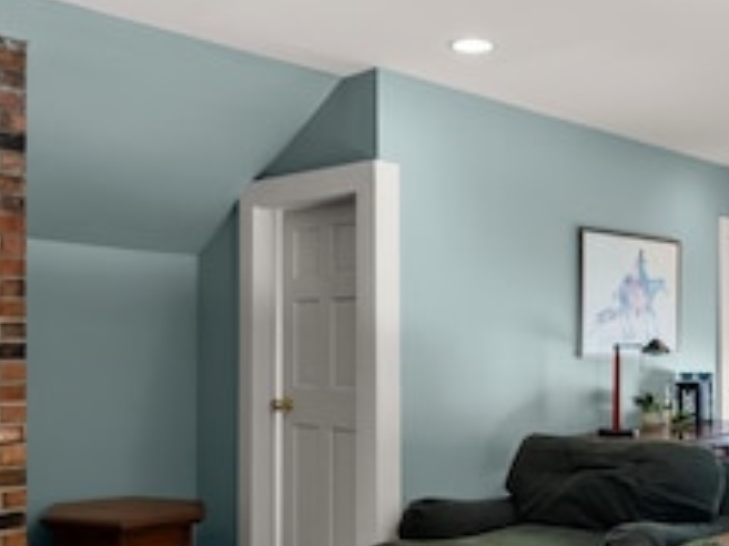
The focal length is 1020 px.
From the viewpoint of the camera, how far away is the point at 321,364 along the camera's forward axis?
15.1 ft

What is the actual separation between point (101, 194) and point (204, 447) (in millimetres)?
1363

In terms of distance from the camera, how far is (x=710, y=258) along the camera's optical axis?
6.03 metres

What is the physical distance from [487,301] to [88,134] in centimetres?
178

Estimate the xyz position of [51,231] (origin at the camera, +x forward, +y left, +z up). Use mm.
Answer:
(4708, 1327, 162)

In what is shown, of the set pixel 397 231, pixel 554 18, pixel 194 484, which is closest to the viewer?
pixel 554 18

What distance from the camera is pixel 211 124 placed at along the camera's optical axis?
4.42 metres

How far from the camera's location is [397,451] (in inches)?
165

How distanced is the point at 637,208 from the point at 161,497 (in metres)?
2.87

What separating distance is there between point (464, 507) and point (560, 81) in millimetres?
1834

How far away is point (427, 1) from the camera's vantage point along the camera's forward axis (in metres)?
3.44

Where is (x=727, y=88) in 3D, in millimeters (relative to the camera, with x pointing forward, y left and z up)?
(4386, -1591, 805)

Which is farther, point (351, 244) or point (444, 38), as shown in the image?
point (351, 244)

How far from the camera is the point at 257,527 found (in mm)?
4735

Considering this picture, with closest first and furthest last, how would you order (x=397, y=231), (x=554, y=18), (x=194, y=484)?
(x=554, y=18), (x=397, y=231), (x=194, y=484)

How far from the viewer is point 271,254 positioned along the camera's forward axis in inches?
191

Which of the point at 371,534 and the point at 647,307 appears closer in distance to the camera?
the point at 371,534

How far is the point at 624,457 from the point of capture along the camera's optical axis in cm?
396

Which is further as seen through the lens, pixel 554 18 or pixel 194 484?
pixel 194 484

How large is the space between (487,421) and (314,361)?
2.71 ft

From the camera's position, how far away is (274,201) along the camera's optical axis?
474 centimetres

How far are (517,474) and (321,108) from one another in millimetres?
1775

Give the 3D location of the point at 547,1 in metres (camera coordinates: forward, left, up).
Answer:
(3.39, -0.61, 0.88)
